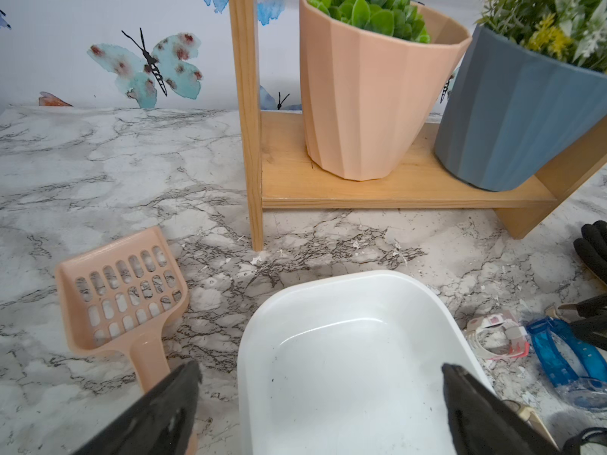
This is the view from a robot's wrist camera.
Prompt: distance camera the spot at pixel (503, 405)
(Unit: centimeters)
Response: 6.5 centimeters

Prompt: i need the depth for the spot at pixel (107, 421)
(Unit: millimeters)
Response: 194 millimeters

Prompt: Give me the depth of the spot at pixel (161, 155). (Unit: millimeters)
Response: 377 millimeters

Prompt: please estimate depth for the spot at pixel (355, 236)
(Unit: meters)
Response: 0.318 meters

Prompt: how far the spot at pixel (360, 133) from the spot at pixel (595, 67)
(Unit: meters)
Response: 0.186 meters

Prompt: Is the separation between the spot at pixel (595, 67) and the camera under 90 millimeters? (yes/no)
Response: no

